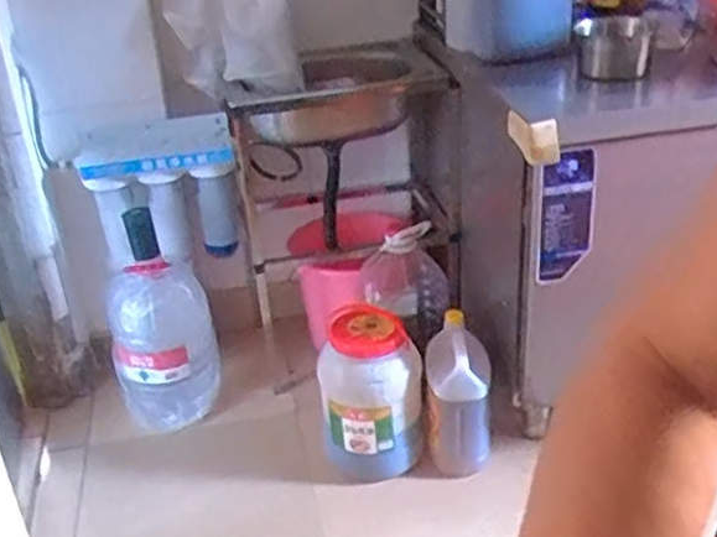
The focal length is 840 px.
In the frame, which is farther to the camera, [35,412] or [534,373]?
[35,412]

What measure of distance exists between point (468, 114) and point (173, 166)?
64.8 cm

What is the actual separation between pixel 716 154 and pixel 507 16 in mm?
471

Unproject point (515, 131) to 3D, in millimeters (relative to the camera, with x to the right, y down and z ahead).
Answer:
(261, -228, 1417)

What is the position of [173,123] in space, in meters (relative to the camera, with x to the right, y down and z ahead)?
(-0.439, -0.346, 1.982)

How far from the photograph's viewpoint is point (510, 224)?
191.3 cm

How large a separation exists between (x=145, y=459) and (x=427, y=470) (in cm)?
61.8

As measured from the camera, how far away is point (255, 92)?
201.3cm

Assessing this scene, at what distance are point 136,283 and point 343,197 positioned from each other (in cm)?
53.4

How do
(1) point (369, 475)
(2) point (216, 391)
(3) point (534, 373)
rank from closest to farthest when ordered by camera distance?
1. (3) point (534, 373)
2. (1) point (369, 475)
3. (2) point (216, 391)

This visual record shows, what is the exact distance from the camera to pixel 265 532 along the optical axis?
65.72 inches

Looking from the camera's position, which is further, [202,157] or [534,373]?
[202,157]

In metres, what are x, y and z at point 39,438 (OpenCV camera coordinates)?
(-0.723, 0.386, 1.871)

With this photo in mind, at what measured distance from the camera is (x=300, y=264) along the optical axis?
2.04 meters

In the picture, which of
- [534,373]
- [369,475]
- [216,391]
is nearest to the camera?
[534,373]

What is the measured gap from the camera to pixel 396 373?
5.550 ft

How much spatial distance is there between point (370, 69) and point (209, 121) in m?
0.45

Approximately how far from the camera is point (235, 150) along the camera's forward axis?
187.5 cm

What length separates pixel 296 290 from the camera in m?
2.08

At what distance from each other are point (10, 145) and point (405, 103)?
876mm

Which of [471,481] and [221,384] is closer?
[471,481]

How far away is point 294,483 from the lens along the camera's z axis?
178.6 cm

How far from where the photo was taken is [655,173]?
1.56 m
